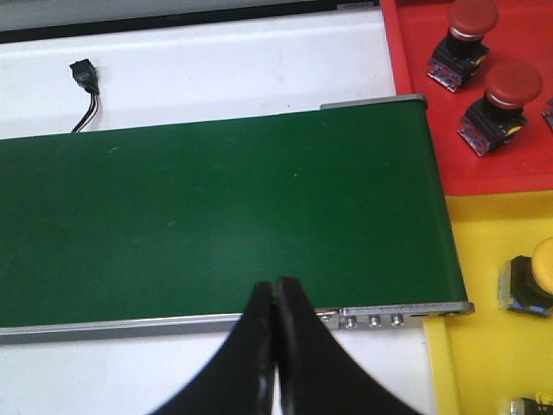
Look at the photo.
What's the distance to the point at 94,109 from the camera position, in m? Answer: roughly 0.434 meters
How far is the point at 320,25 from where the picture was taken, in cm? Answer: roughly 45.5 centimeters
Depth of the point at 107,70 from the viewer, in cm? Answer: roughly 45.9 centimeters
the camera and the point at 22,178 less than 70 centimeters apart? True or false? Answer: true
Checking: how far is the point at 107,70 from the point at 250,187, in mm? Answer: roughly 257 millimeters
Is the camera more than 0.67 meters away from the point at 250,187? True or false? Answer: false
